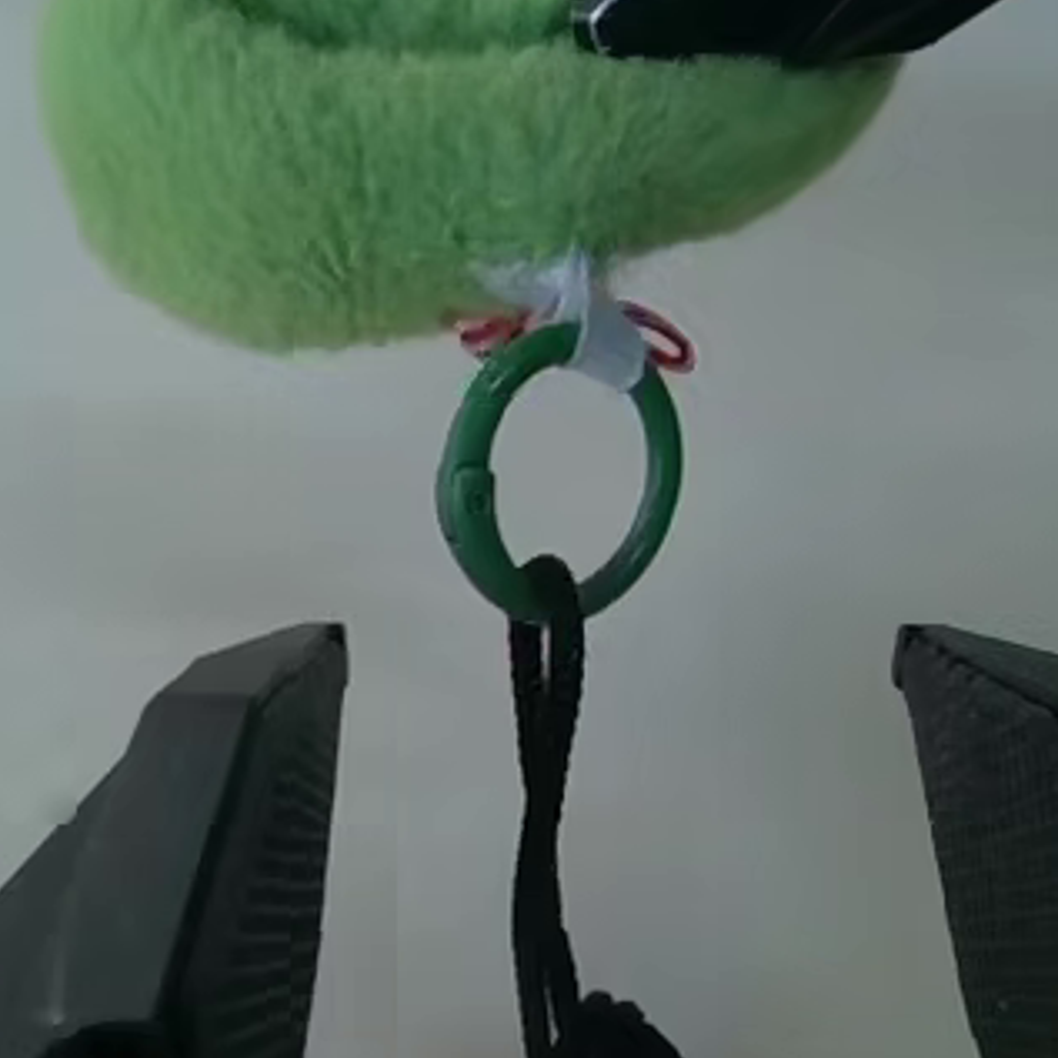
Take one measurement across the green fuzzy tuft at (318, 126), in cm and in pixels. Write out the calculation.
Real span ≈ 5.7 cm
Endpoints: (45, 53), (716, 233)
Apparent span = √((716 − 45)² + (233 − 53)²) = 695 px
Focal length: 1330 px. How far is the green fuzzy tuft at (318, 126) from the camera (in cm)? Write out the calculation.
Depth = focal length × real span ÷ apparent span = 1330 × 5.7 ÷ 695 = 10.9 cm
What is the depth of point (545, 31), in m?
0.108
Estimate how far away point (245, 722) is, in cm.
7.9
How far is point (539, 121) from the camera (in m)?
0.104
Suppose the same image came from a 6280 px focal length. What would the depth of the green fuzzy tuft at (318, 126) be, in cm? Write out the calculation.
Depth = focal length × real span ÷ apparent span = 6280 × 5.7 ÷ 695 = 51.5 cm
